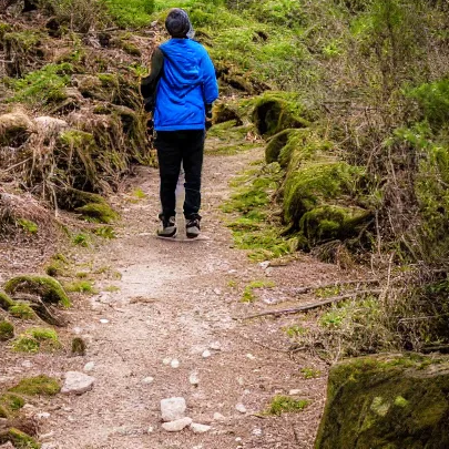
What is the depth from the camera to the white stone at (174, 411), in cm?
465.2
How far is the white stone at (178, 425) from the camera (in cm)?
450.4
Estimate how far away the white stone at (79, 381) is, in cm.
495.3
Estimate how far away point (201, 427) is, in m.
4.47
